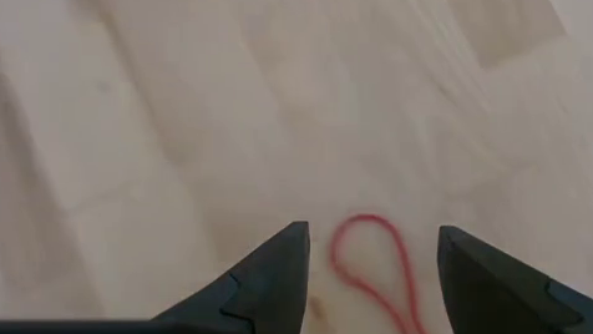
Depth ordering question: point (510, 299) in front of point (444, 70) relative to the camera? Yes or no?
yes
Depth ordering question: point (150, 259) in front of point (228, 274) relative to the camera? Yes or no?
no
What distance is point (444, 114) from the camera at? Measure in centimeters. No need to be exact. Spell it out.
seventeen centimetres
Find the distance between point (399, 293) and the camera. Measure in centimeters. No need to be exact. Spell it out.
sixteen centimetres
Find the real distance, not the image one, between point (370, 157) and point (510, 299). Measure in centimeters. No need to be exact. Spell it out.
eleven centimetres
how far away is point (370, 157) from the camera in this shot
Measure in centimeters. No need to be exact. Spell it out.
seventeen centimetres
